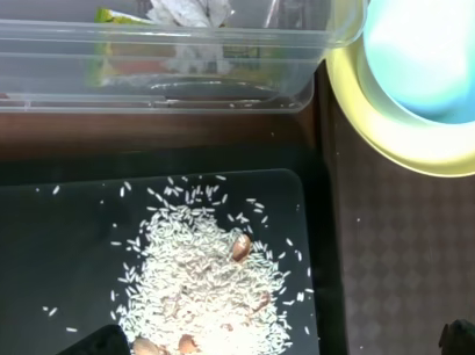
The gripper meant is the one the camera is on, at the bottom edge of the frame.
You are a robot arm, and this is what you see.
From the tips of the fingers, how far forward along the approach axis is the yellow plate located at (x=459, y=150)? Answer: 225 mm
From the tips of the fingers, how far forward along the approach axis is the blue bowl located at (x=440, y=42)? Answer: 275 mm
Need to align with the blue bowl: what's my horizontal and vertical correction? Answer: right by 133 mm; up by 60 mm
To center the gripper on the yellow plate, go left or right? Answer: right
